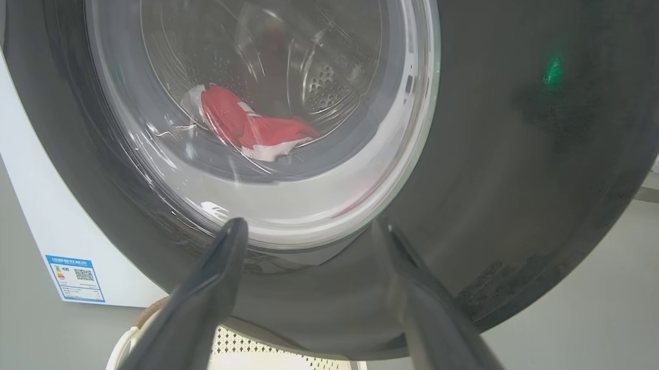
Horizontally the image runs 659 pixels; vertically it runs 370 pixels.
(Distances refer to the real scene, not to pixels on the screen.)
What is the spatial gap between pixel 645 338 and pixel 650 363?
3.06 inches

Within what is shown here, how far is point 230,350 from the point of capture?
0.522 metres

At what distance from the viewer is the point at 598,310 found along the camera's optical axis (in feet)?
2.645

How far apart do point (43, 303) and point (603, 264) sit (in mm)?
1375

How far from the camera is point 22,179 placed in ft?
1.198

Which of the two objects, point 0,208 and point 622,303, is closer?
point 0,208

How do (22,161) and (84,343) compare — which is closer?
(22,161)

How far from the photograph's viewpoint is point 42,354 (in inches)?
18.23

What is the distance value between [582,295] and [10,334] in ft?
4.045

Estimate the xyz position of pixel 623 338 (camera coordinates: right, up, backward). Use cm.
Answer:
(68.1, -35.5, -75.1)

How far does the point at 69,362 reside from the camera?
0.464 metres

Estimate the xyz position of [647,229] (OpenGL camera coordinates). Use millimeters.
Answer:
(1099, -154, -1119)

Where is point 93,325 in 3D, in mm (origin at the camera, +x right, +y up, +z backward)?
(-409, -245, -517)

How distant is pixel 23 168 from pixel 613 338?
1.162m

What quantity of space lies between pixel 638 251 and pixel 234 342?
1214 millimetres

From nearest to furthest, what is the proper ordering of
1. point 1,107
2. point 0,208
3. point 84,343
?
point 1,107 < point 84,343 < point 0,208

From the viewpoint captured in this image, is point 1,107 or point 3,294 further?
point 3,294

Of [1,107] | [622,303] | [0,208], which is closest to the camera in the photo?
[1,107]

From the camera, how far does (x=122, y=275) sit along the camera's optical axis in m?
0.484

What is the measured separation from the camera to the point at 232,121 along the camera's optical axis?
0.425 m

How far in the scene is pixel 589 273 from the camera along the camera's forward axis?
3.000 ft

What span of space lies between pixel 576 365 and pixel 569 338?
0.214ft

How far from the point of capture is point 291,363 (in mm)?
534
